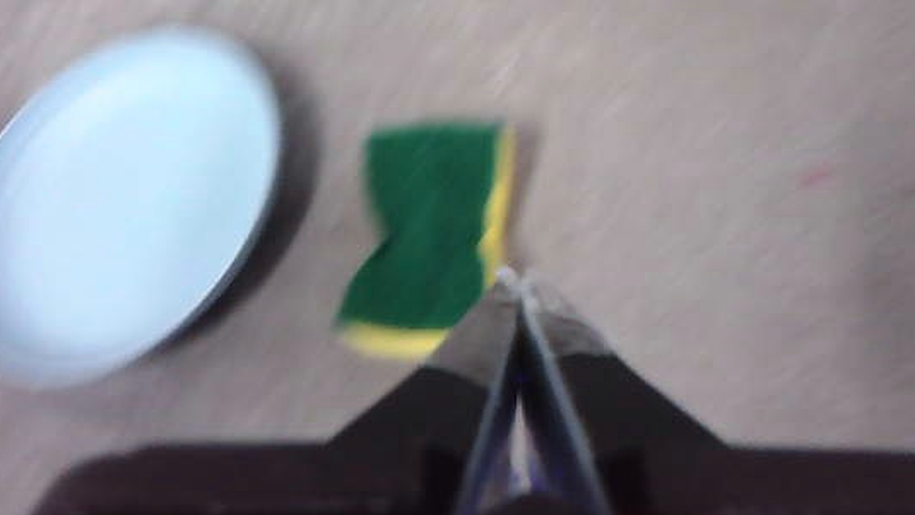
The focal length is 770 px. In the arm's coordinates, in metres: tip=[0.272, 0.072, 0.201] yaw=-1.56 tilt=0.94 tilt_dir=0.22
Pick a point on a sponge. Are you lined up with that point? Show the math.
Sponge: pixel (436, 175)
Where the gripper would land if it went straight down: (653, 468)
Error right in the picture ≈ -0.082 m
Error up in the picture ≈ 0.117 m
Picture right, in the arm's axes = (cos(yaw), sin(yaw)) = (cos(-1.56), sin(-1.56)) = (0.011, -1.000)
Picture up, in the arm's axes = (-sin(yaw), cos(yaw)) = (1.000, 0.011)
Move = error right × picture right + error up × picture up = -0.082 × (0.011, -1.000) + 0.117 × (1.000, 0.011) = (0.116, 0.083) m
Target = tip + move = (0.272, 0.072) + (0.116, 0.083) = (0.388, 0.155) m
Length of the move = √(0.116² + 0.083²) = 0.143 m
Lined up (within 0.02 m)? 0.143 ≥ 0.02, so no
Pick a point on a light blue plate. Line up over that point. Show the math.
Light blue plate: pixel (118, 199)
Where the gripper would land if it went straight down: (653, 468)
Error right in the picture ≈ -0.280 m
Error up in the picture ≈ 0.145 m
Picture right, in the arm's axes = (cos(yaw), sin(yaw)) = (cos(-1.56), sin(-1.56)) = (0.011, -1.000)
Picture up, in the arm's axes = (-sin(yaw), cos(yaw)) = (1.000, 0.011)
Move = error right × picture right + error up × picture up = -0.280 × (0.011, -1.000) + 0.145 × (1.000, 0.011) = (0.142, 0.282) m
Target = tip + move = (0.272, 0.072) + (0.142, 0.282) = (0.414, 0.354) m
Length of the move = √(0.142² + 0.282²) = 0.316 m
Lined up before the move (within 0.02 m)? 0.316 ≥ 0.02, so no
